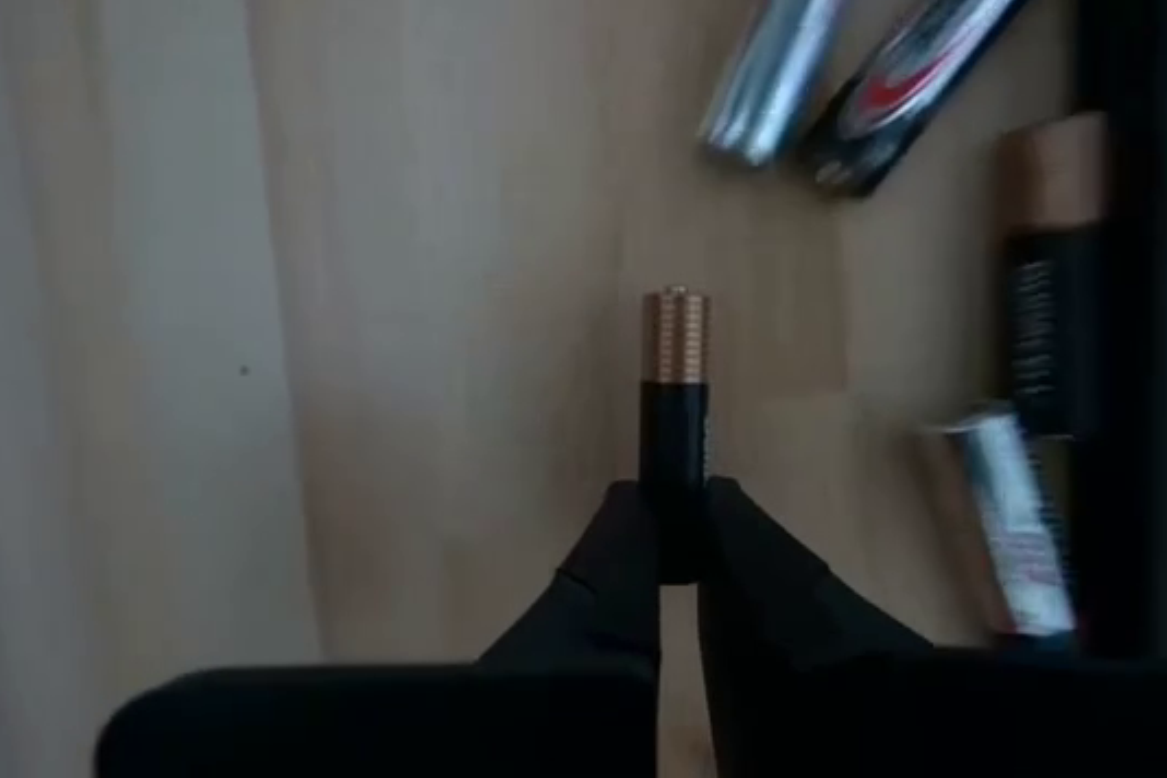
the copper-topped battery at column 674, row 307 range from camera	102 millimeters
